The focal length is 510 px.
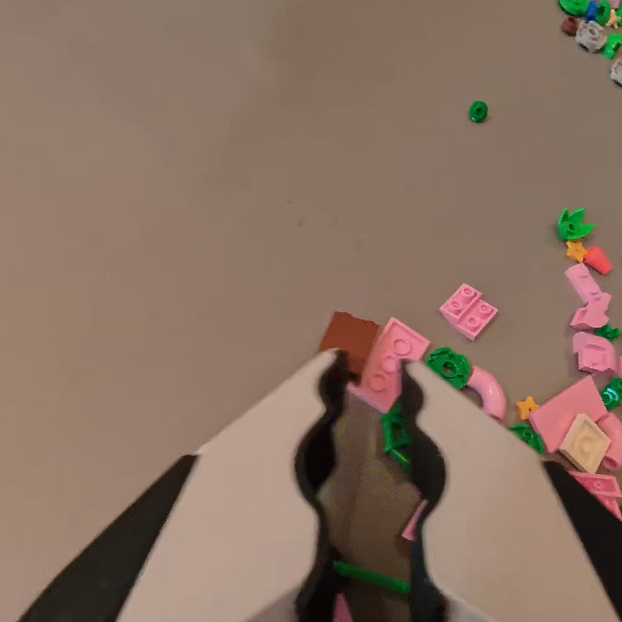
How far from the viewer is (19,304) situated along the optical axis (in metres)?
0.16

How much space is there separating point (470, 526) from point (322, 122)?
17.7cm

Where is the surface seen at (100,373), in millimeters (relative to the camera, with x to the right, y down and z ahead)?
(-59, 20, 155)

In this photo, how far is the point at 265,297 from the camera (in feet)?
0.58

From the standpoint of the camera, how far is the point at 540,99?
24.7cm

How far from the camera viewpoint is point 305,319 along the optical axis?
0.17 meters

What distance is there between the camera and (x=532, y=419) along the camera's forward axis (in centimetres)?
16.2

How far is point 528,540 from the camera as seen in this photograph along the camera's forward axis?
69 millimetres

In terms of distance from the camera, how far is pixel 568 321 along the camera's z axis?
19.1 cm

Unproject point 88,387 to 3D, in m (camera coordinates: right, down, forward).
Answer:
(-0.061, 0.024, 0.152)

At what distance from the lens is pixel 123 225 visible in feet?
0.59

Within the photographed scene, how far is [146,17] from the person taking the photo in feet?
0.73

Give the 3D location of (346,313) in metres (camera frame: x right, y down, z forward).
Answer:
(0.014, 0.003, 0.175)
